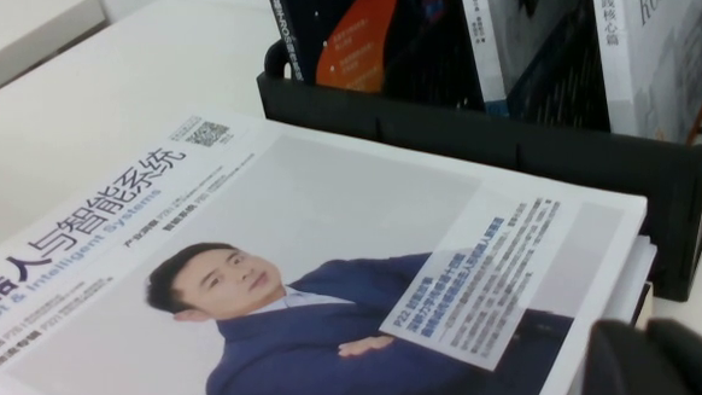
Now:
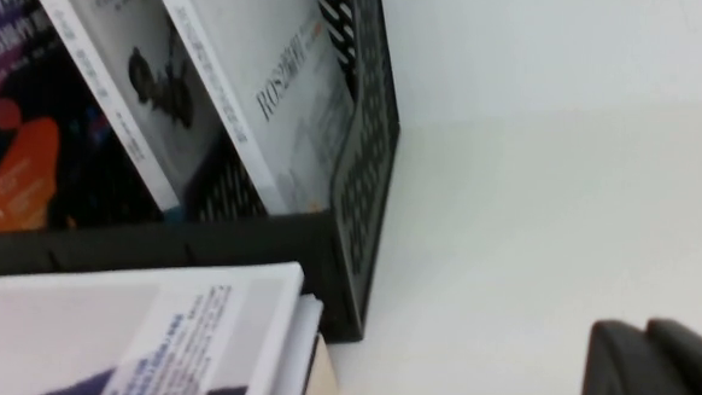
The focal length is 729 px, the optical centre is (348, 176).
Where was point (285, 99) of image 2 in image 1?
[663, 3]
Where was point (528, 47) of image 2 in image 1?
out of view
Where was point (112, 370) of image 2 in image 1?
[426, 255]
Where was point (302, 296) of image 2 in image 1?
[639, 235]
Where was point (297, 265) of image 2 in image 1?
[643, 199]
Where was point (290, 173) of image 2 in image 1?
[649, 91]
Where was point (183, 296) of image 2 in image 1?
[506, 200]
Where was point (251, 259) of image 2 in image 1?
[588, 178]
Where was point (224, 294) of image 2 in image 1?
[551, 209]
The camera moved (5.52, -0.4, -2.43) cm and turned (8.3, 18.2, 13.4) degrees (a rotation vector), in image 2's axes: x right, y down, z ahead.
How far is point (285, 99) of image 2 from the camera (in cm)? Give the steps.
In image 1: (663, 3)
Lens distortion: small
Without the rotation = (663, 3) rotated by (-8.3, -18.2, -13.4) degrees = (380, 84)
Disparity in x = 380 - 285 = 95 px
Pixels from centre = 380 - 348 = 32 px
Depth = (focal length × move right - pixels from centre × move ahead) / disparity = (729 × 5.52 - 32 × (-2.43)) / 95 = (4024.08 - (-77.76)) / 95 = 4101.84 / 95 = 43.2 cm
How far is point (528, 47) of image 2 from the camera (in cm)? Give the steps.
In image 1: out of view, so can't triangulate
Estimated depth ≈ 56.2 cm
